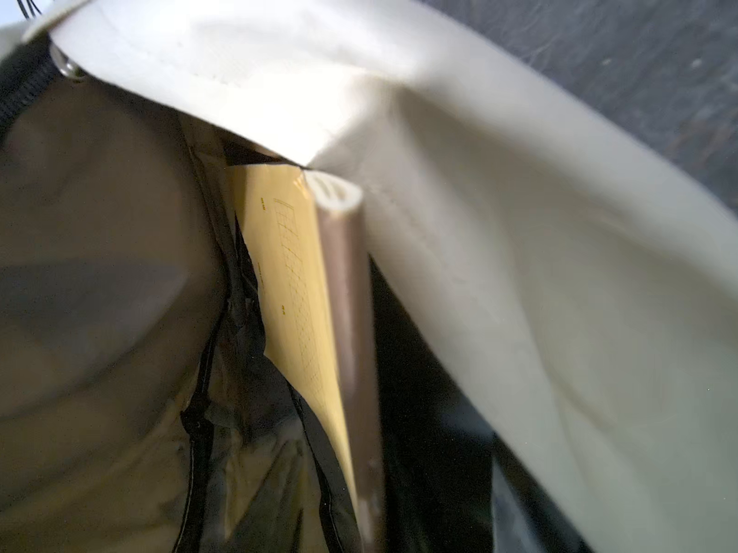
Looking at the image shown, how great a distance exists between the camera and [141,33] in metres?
0.069

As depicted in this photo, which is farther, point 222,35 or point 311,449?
point 311,449

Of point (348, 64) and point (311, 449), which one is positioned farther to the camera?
point (311, 449)

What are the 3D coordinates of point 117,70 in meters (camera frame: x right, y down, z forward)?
(-0.061, -0.046, 0.069)

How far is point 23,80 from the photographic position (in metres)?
0.077

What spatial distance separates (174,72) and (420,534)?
0.346ft

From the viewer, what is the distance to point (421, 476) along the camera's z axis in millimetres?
77

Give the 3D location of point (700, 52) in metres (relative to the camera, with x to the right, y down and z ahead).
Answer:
(0.076, -0.048, 0.078)

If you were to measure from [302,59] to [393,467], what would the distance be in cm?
9.1

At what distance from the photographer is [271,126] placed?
6.3 centimetres

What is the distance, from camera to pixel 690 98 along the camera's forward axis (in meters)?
0.081

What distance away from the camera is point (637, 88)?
0.286ft

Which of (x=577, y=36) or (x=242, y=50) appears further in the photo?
(x=577, y=36)

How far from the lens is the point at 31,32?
74 mm

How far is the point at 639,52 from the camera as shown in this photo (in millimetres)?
86

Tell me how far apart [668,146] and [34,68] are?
171mm

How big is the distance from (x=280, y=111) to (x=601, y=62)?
3.56 inches
